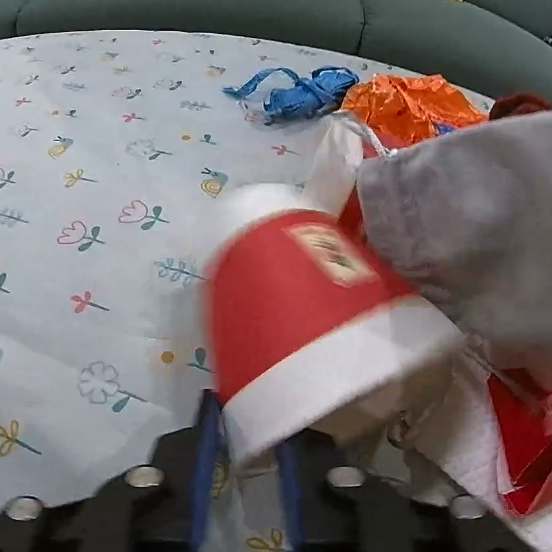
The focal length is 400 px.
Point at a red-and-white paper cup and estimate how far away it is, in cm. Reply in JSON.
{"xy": [313, 326], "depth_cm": 10.3}
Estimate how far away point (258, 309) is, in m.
0.111
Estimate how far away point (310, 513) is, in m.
0.070
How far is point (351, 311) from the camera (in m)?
0.104
